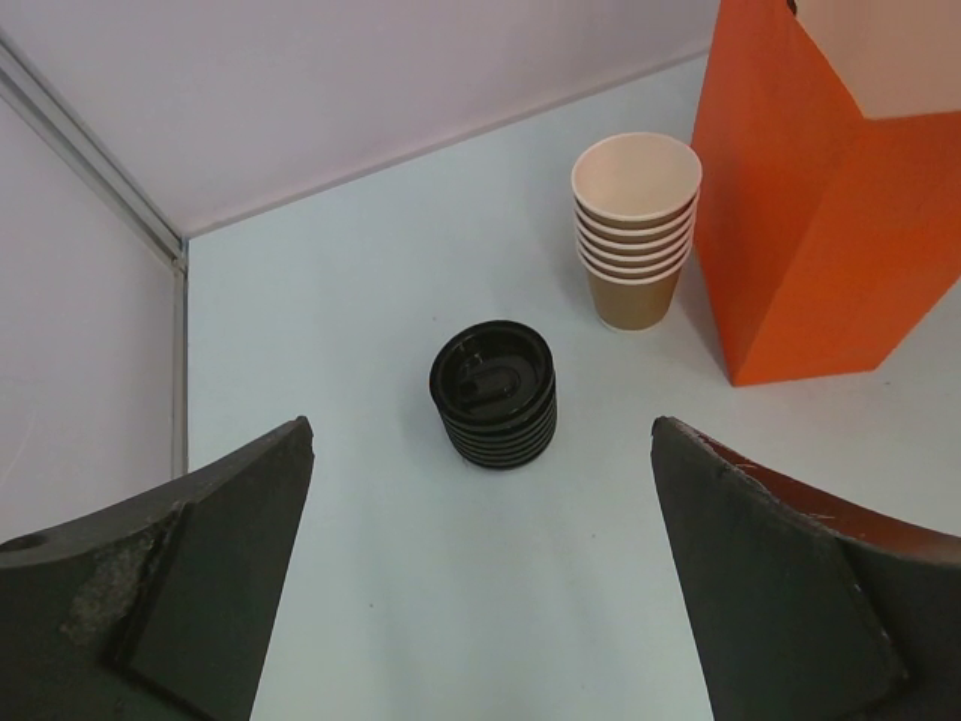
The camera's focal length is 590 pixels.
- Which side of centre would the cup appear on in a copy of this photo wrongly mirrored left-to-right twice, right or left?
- right
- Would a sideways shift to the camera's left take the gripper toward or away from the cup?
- away from
